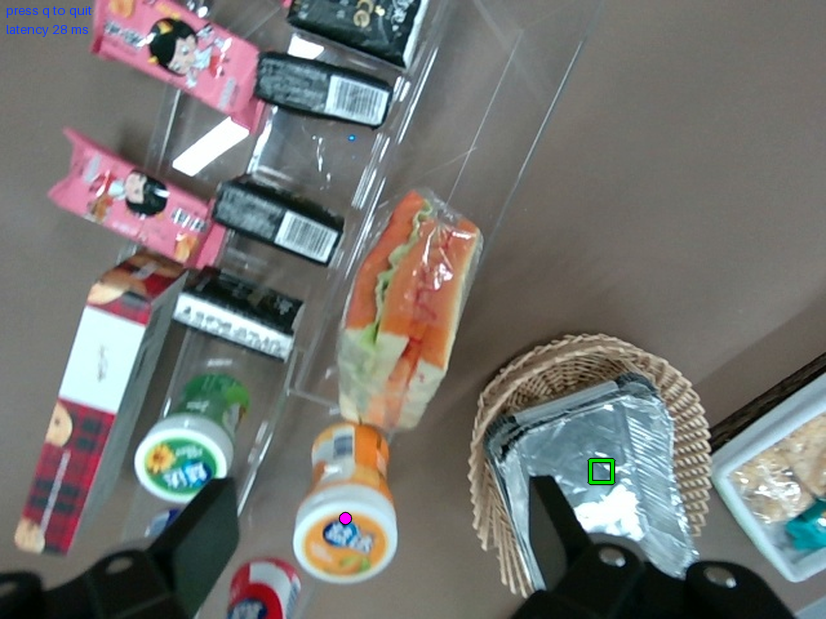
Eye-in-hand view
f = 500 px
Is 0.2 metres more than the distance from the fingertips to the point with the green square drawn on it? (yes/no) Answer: No.
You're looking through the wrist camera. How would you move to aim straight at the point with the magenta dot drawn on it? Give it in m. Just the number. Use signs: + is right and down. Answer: (-0.029, 0.066)
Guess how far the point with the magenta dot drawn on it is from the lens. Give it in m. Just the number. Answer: 0.255
